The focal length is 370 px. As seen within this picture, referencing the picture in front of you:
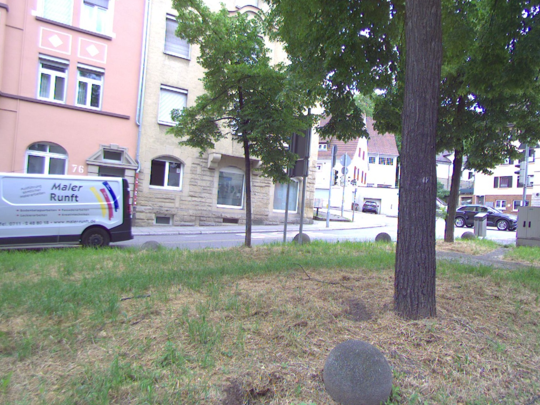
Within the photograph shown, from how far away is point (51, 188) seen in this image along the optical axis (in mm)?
8926

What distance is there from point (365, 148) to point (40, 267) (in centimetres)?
5131

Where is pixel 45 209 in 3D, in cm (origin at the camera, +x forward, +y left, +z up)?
(881, 537, -15)

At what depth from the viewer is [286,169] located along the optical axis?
32.9 feet

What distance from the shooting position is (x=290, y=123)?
7.60m

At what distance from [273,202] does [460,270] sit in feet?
50.2

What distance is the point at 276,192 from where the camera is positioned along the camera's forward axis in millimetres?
21229

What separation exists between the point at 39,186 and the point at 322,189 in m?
41.1

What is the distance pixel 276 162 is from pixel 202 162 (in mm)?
11003

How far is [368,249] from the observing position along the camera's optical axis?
8.55m

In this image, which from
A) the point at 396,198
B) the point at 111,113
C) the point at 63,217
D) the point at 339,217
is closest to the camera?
the point at 396,198

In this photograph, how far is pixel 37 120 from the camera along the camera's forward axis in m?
15.0

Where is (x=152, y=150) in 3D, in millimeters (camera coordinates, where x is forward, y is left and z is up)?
(17246, 5495, 2348)

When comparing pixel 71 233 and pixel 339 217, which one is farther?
pixel 339 217

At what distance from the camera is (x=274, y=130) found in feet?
25.1

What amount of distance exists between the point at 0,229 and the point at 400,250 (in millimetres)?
8795

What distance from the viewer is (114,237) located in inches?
378

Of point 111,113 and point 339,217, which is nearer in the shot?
point 111,113

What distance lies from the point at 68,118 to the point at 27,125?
4.92 feet

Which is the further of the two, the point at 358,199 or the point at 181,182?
the point at 358,199

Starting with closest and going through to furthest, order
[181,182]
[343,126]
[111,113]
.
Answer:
[343,126] < [111,113] < [181,182]

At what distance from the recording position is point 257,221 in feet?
65.2

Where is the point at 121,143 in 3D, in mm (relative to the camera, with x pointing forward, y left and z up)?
(16567, 6646, 2527)
